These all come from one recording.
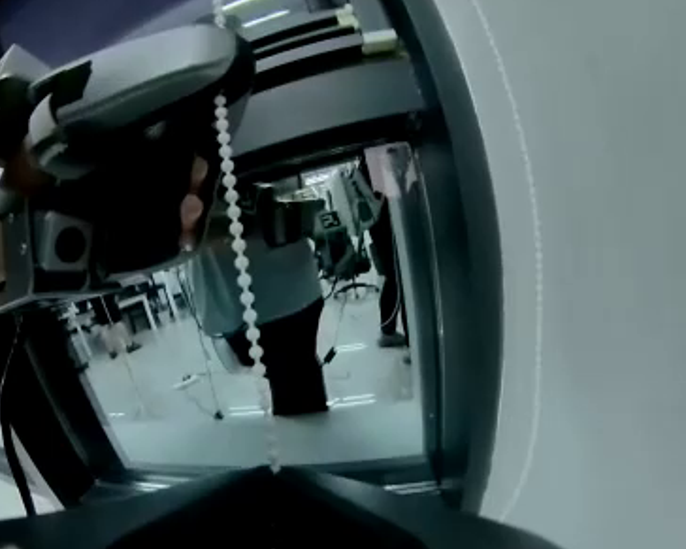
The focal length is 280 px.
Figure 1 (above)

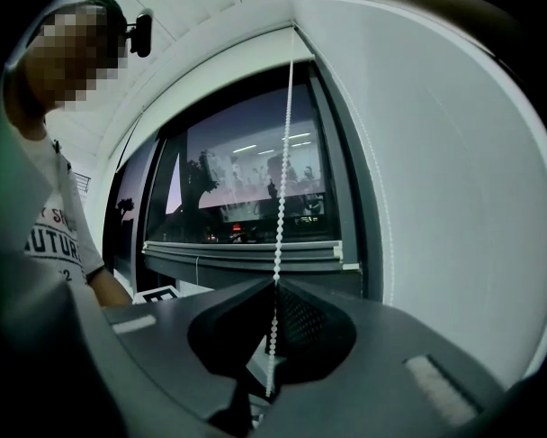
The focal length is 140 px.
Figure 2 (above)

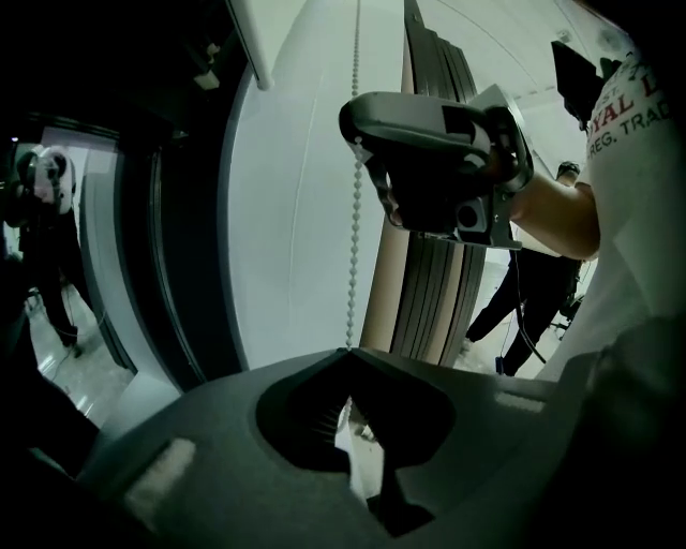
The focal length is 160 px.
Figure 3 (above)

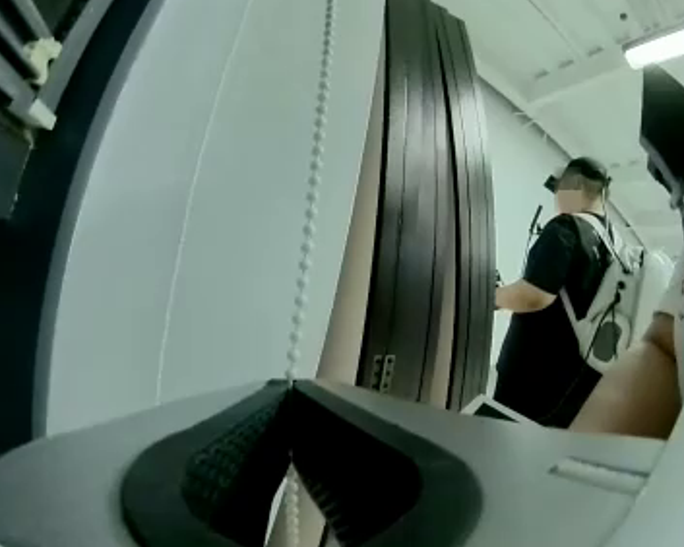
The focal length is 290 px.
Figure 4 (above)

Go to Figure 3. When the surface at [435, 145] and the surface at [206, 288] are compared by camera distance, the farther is the surface at [206, 288].
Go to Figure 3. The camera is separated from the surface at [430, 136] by 7 cm.
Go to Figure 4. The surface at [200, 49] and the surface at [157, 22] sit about 5 cm from each other.
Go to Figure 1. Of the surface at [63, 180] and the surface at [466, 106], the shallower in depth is the surface at [63, 180].
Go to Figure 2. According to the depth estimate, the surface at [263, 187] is 37 cm from the camera.
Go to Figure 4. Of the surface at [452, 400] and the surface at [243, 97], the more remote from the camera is the surface at [452, 400].
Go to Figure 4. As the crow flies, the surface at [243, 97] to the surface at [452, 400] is 66 cm.
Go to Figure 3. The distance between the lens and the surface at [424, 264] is 38 cm.
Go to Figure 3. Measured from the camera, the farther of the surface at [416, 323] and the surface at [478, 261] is the surface at [478, 261].
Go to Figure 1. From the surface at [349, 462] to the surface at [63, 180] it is 62 cm.
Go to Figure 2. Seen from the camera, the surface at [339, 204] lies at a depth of 26 cm.
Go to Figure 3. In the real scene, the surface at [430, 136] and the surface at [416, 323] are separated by 45 cm, point to point.
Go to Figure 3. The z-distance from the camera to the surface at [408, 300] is 38 cm.
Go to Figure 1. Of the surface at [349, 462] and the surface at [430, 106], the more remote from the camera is the surface at [349, 462].
